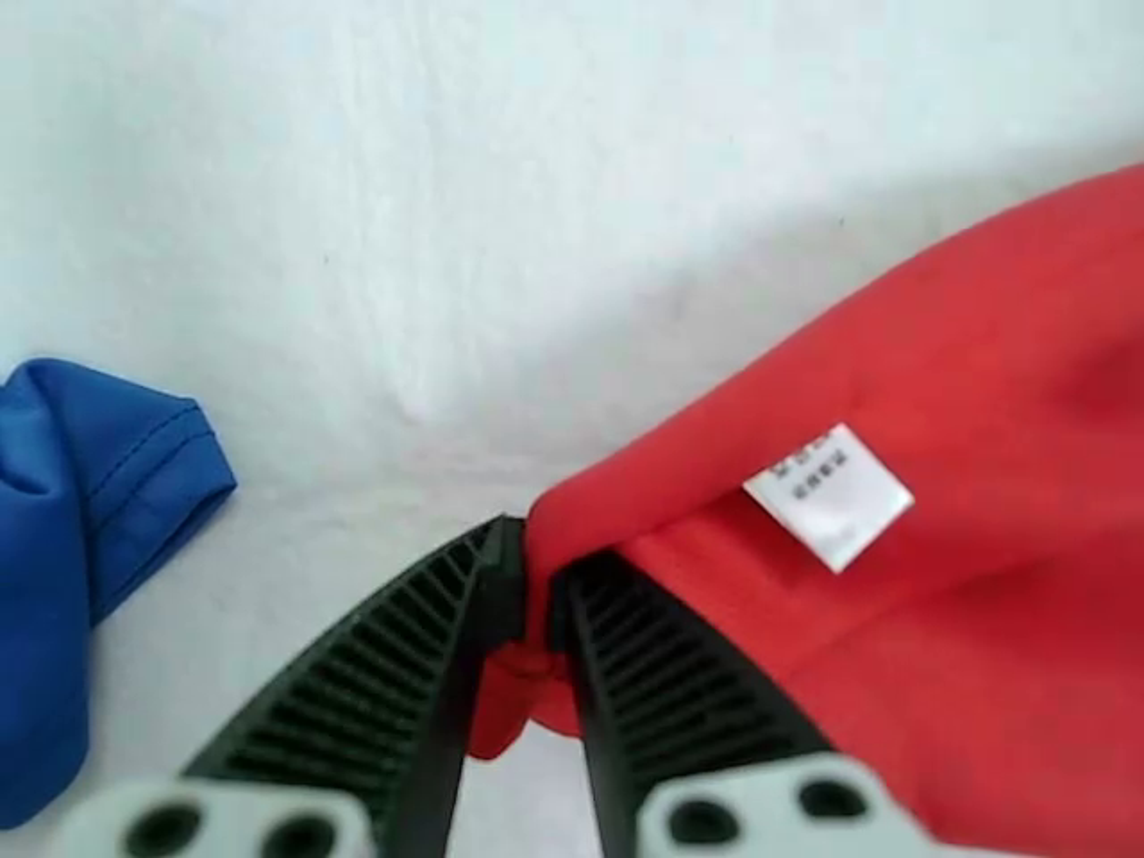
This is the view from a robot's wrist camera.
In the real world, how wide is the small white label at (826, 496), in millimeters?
about 19 mm

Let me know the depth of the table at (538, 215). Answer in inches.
about 5.9 in

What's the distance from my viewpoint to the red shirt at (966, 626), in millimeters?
about 133 mm

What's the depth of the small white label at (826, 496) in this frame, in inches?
about 5.0 in

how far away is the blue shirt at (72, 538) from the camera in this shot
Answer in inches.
about 5.7 in

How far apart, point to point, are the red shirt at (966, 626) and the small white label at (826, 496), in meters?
about 0.033 m

